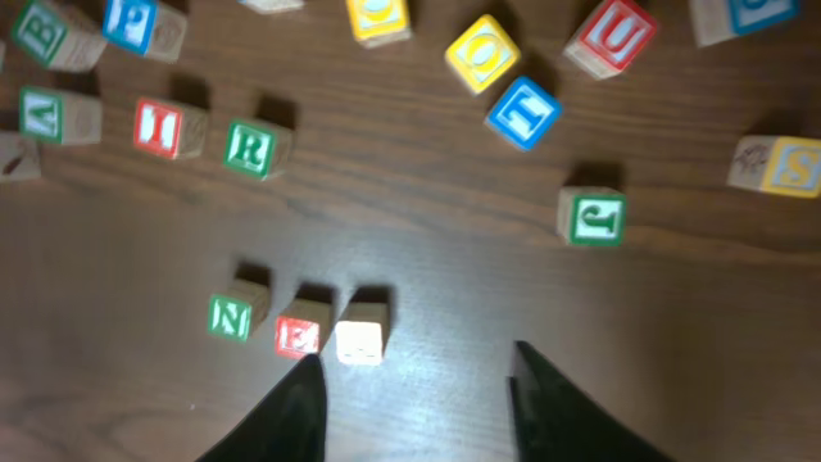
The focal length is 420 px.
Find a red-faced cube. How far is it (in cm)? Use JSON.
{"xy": [613, 36], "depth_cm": 21.7}
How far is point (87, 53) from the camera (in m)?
0.272
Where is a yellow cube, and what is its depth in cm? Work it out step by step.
Position in the image: (482, 53)
Edges: (459, 74), (506, 33)
Size in pixels = √((506 − 459)² + (74 − 33)²) = 62 px
Actual size ≈ 3.2 cm
Distance = focal length × actual size / size in pixels = 420 × 3.2 / 62 = 21.7 cm
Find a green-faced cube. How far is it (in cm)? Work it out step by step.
Position in the image: (592, 217)
Edges: (592, 188), (592, 245)
Size in pixels = 245 − 188 = 57 px
Actual size ≈ 3.4 cm
Distance = focal length × actual size / size in pixels = 420 × 3.4 / 57 = 25.1 cm
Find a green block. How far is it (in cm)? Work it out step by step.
Position in the image: (41, 103)
Edges: (41, 90), (41, 139)
Size in pixels = 139 − 90 = 49 px
Actual size ≈ 3.1 cm
Distance = focal length × actual size / size in pixels = 420 × 3.1 / 49 = 26.6 cm
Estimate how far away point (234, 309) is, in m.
0.284
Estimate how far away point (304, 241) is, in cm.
29.8
